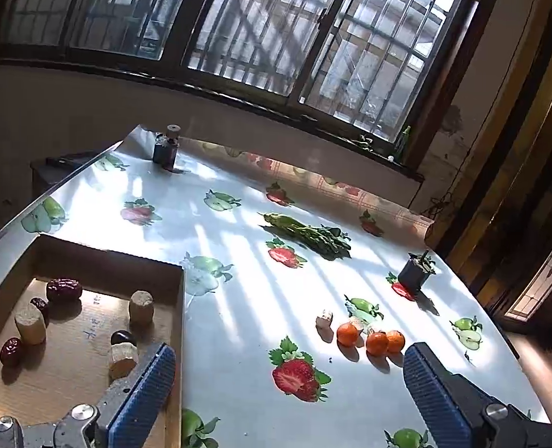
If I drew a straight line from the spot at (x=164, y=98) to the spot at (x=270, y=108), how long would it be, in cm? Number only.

49.1

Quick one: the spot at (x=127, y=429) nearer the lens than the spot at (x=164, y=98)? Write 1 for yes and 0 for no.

1

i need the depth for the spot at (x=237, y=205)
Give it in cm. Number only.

66.5

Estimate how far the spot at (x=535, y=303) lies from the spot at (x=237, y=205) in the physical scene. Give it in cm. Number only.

311.8

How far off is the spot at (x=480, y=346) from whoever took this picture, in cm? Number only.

49.7

